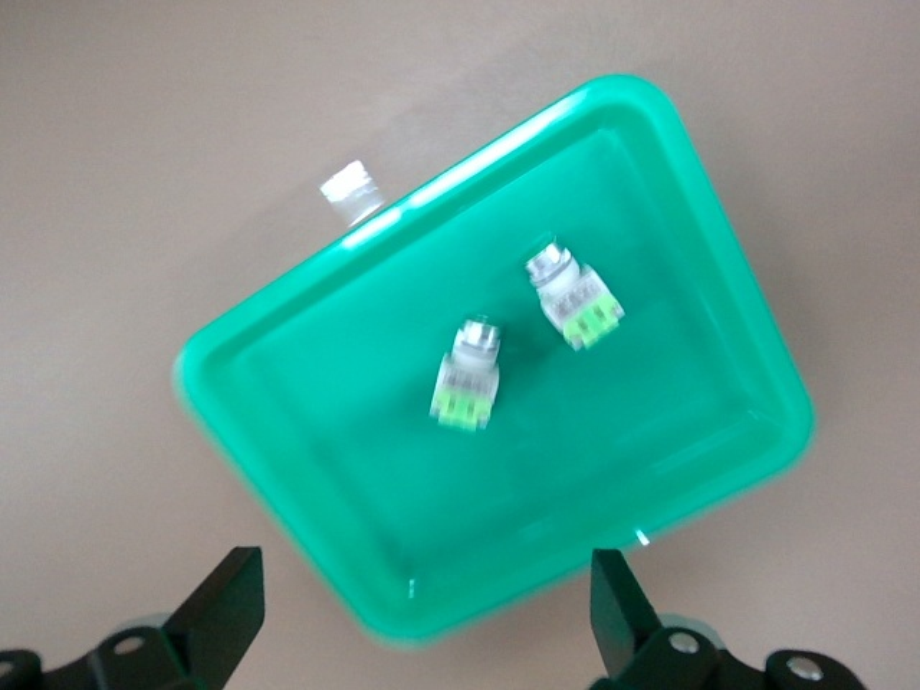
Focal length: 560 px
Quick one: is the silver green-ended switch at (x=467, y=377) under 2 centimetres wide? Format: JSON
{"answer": false}

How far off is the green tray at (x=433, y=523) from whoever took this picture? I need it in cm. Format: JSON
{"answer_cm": 39.8}

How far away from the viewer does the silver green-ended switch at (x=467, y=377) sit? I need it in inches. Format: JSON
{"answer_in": 13.4}

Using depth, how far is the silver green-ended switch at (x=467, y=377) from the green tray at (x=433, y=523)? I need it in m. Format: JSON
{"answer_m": 0.125}

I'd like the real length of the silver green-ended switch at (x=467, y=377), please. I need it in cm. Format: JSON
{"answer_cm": 6.7}

